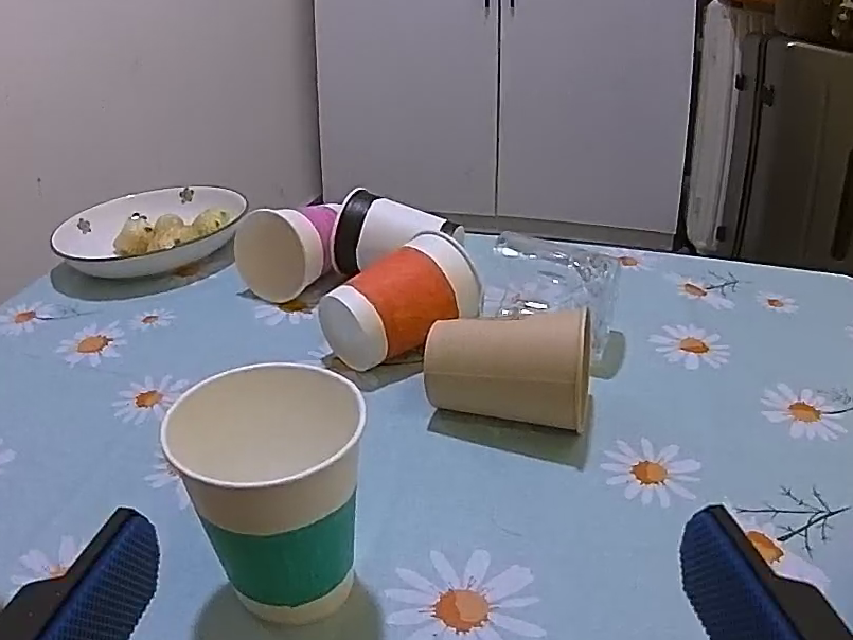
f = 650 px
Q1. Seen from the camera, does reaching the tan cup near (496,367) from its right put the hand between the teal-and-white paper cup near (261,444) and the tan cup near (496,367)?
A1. no

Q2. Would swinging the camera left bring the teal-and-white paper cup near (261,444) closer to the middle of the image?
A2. yes

